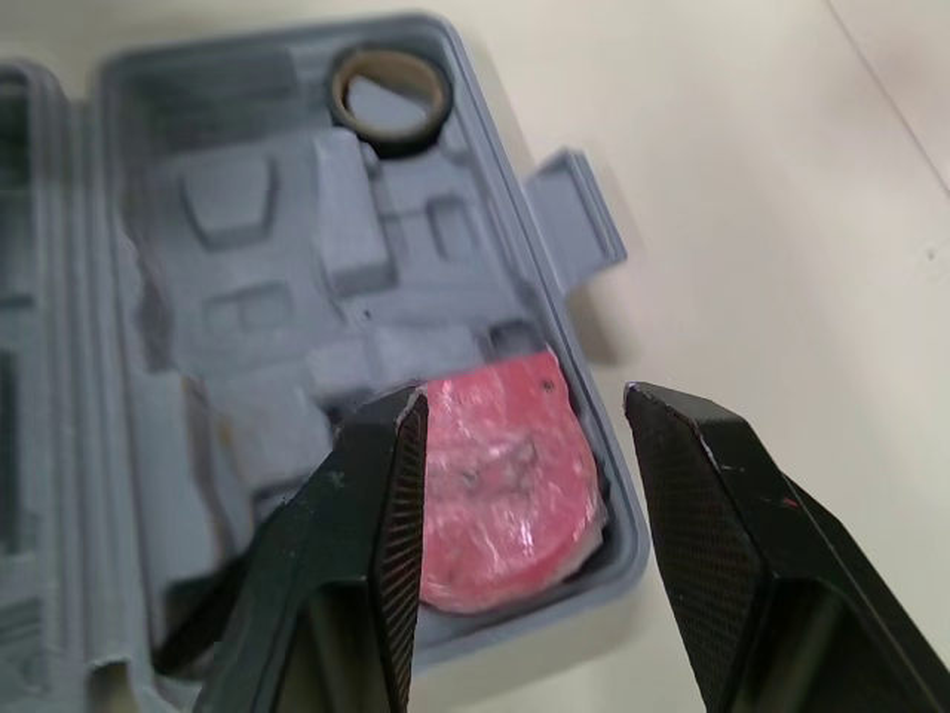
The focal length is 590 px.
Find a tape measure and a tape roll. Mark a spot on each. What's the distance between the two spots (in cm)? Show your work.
Tape measure: pixel (496, 490), depth ≈ 14.3 cm
Tape roll: pixel (391, 67), depth ≈ 20.2 cm
Gap in the image plane ≈ 13.8 cm
Depth gap = 20.2 - 14.3 = 5.9 cm
Straight-line distance = √(gap in the image plane² + depth gap²) = √(13.8² + 5.9²) = 15.0 cm
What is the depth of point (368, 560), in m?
0.06
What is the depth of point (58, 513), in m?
0.13
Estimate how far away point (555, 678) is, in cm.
14.7
